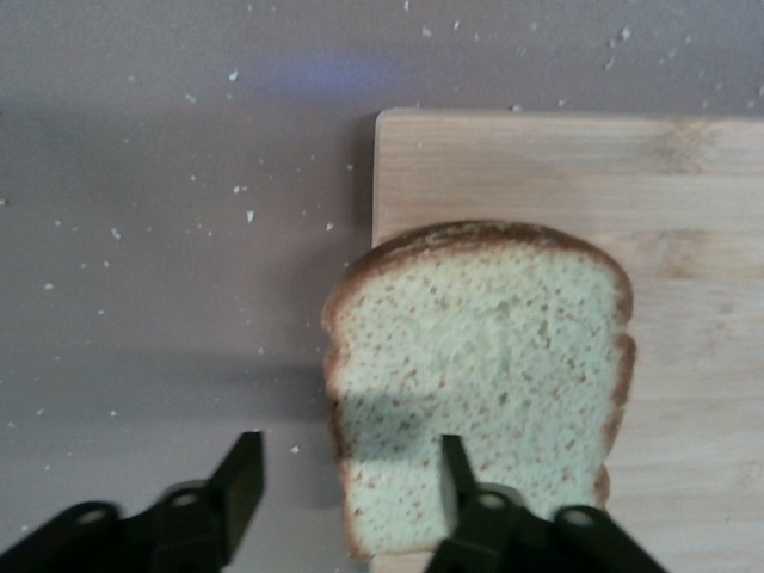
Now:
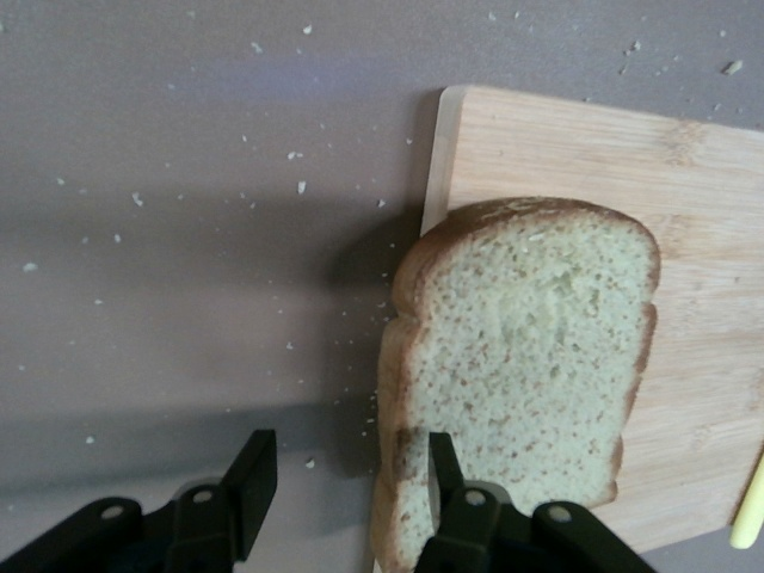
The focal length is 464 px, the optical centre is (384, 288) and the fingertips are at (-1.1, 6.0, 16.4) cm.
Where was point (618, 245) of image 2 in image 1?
[567, 275]
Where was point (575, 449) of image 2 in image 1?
[543, 474]
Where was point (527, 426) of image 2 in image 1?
[477, 448]
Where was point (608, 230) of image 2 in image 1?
[550, 260]
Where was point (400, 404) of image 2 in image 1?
[332, 417]
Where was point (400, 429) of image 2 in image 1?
[337, 439]
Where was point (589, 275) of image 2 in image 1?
[531, 306]
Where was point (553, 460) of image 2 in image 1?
[516, 482]
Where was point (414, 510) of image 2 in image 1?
[366, 507]
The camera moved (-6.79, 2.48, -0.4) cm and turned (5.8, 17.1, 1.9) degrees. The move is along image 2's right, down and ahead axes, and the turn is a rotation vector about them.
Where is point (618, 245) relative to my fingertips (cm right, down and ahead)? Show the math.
Same point in image 1: (567, 275)
Lens distortion: small
Corrected for the turn = (567, 275) rotated by (-5.8, -17.1, -1.9) degrees = (420, 318)
Parallax in x = 420 - 618 = -198 px
Pixels from centre = 420 - 384 = 36 px
Depth = (focal length · move right - pixels from centre · move ahead) / parallax = (464 · (-6.79) - 36 · (-0.4)) / (-198) = (-3150.56 - (-14.4)) / (-198) = -3136.16 / (-198) = 15.8 cm
Right of the camera = (x - centre x) · depth / focal length = (618 - 384) · 15.8 / 464 = 8.0 cm
Down from the camera = (y - centre y) · depth / focal length = (245 - 288) · 15.8 / 464 = -1.5 cm
Offset = (right, down, depth) - fingertips = (8.0, -1.5, 15.8) - (-1.1, 6.0, 16.4) = (9.1, -7.5, -0.6) cm
Is that point where the fingertips would close? no
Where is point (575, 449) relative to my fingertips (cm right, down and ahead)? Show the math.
Same point in image 1: (543, 474)
Lens distortion: small
Corrected for the turn = (543, 474) rotated by (-5.8, -17.1, -1.9) degrees = (409, 515)
Parallax in x = 409 - 575 = -166 px
Pixels from centre = 409 - 384 = 25 px
Depth = (focal length · move right - pixels from centre · move ahead) / parallax = (464 · (-6.79) - 25 · (-0.4)) / (-166) = (-3150.56 - (-10)) / (-166) = -3140.56 / (-166) = 18.9 cm
Right of the camera = (x - centre x) · depth / focal length = (575 - 384) · 18.9 / 464 = 7.8 cm
Down from the camera = (y - centre y) · depth / focal length = (449 - 288) · 18.9 / 464 = 6.6 cm
Offset = (right, down, depth) - fingertips = (7.8, 6.6, 18.9) - (-1.1, 6.0, 16.4) = (8.9, 0.6, 2.5) cm
Is that point where the fingertips would close? no
